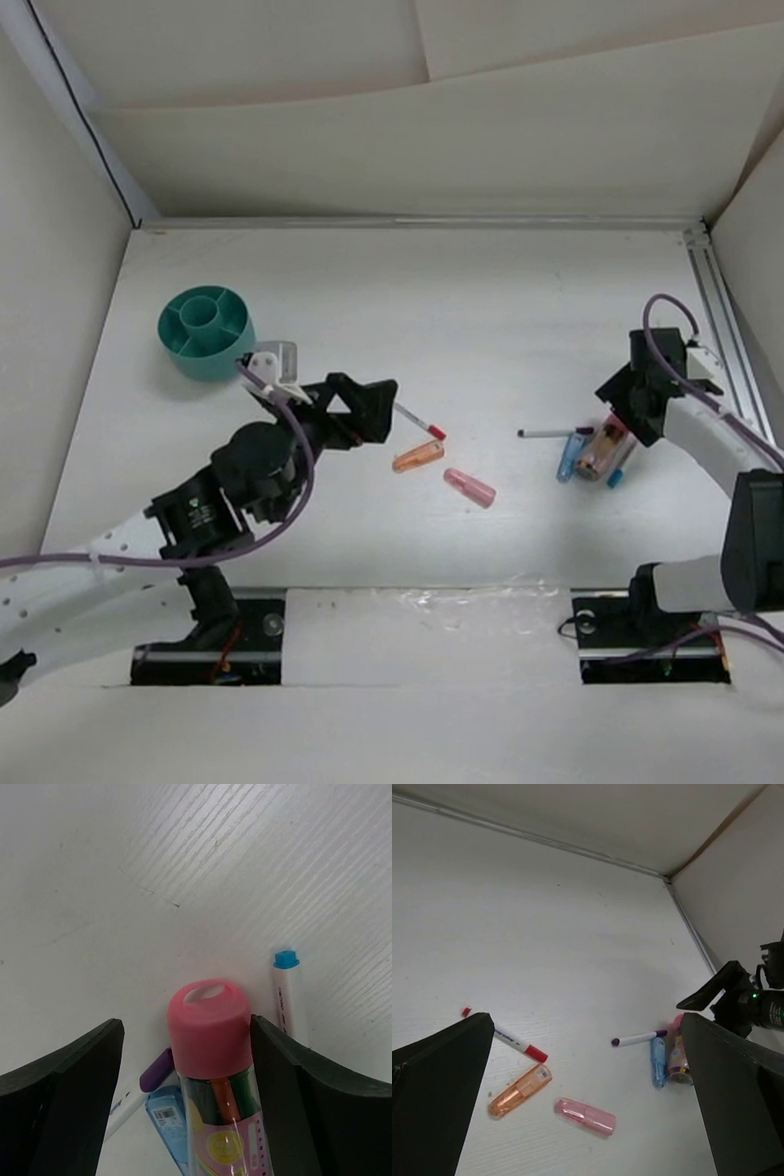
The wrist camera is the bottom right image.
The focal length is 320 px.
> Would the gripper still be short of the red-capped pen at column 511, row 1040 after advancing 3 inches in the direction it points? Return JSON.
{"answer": true}
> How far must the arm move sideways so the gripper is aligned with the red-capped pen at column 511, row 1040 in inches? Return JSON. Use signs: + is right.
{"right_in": -4.2}
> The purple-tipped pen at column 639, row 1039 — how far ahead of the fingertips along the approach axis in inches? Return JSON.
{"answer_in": 7.2}
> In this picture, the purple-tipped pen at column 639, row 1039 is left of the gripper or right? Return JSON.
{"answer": "right"}
